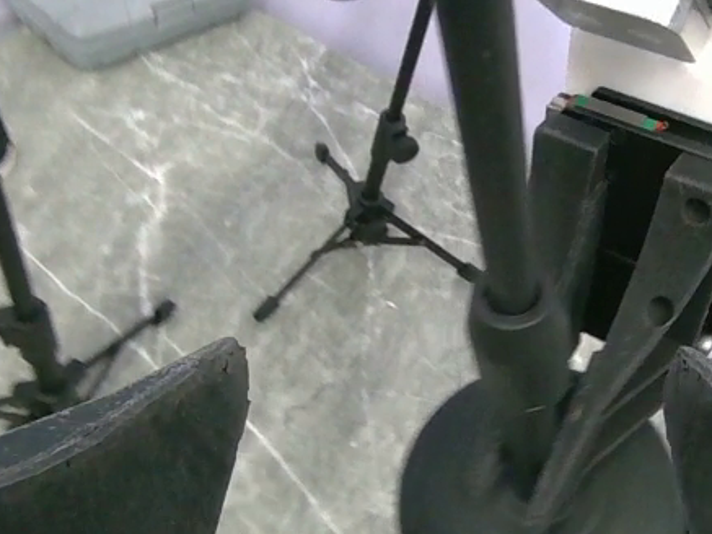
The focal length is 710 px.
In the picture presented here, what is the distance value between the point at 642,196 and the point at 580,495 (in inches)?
4.31

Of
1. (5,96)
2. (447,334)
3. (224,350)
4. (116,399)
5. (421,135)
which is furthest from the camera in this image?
(421,135)

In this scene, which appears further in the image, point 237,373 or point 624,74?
point 624,74

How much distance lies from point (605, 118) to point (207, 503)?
0.474ft

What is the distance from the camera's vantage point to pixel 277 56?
0.759 meters

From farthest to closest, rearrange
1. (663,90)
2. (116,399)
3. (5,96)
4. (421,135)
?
(421,135) → (5,96) → (663,90) → (116,399)

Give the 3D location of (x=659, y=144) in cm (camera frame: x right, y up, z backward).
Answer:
(8.5, 3.5, -18.6)

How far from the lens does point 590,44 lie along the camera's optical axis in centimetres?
19.8

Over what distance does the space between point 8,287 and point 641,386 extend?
0.282m

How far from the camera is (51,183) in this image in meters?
0.616

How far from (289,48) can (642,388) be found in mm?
641

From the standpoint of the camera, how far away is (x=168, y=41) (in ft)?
2.404

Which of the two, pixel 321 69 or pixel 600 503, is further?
pixel 321 69

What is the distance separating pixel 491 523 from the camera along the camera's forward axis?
9.45 inches

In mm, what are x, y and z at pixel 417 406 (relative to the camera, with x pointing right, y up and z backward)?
(50, -110, -555)

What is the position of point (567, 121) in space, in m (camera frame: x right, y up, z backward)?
(0.062, 0.043, -0.200)

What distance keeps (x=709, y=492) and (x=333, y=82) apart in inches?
27.19

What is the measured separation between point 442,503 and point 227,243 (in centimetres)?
39.8

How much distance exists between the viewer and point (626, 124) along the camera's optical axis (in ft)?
0.630

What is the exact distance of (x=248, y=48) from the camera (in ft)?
2.489

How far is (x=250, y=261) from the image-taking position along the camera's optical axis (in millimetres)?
606

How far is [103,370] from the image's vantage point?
531mm

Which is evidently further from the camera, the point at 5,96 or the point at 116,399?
the point at 5,96
